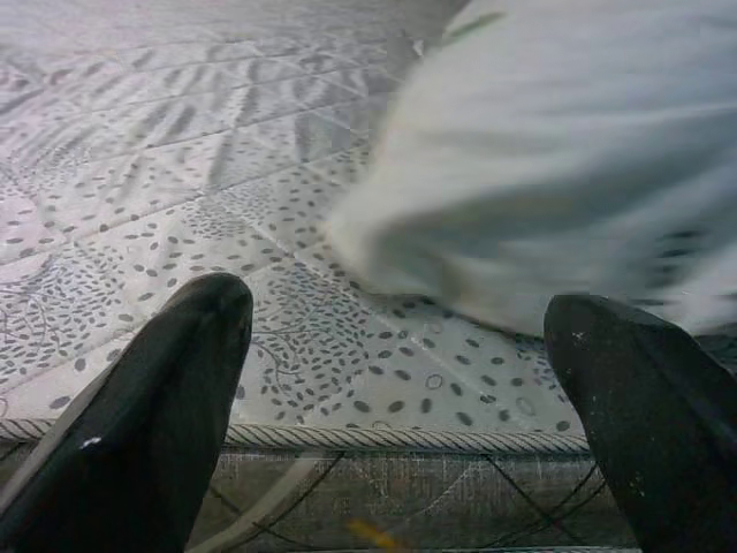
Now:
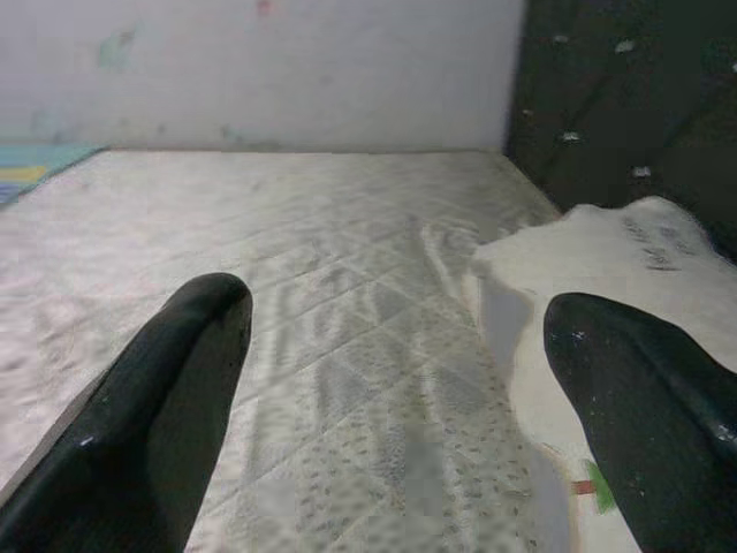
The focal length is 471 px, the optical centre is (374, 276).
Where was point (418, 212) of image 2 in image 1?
[410, 29]
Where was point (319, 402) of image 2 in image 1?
[298, 144]
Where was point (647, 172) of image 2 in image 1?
out of view
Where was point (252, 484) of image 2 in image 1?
[214, 195]
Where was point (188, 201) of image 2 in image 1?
out of view
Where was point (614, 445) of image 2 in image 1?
on the gripper
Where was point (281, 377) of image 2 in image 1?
[251, 121]
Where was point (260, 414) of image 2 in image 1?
[225, 145]
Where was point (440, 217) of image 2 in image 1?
[435, 34]
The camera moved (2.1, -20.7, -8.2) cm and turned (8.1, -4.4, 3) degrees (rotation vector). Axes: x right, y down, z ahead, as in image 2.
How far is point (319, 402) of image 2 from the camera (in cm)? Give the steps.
Match in image 1: (298, 144)
Lens distortion: small
With the camera's turn undone = (298, 144) rotated by (-8.1, 4.4, -3) degrees = (332, 217)
Disparity in y = 217 − 402 = -185 px
Pixels from centre = 217 − 276 = -59 px
Depth = (focal length × move down − pixels from centre × move ahead) / disparity = (471 × (-20.7) − (-59) × (-8.2)) / (-185) = (-9749.7 − 483.8) / (-185) = -10233.5 / (-185) = 55.3 cm
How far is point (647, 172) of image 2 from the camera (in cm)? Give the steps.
Match in image 1: out of view, so can't triangulate
Depth by eye ≈ 73.5 cm
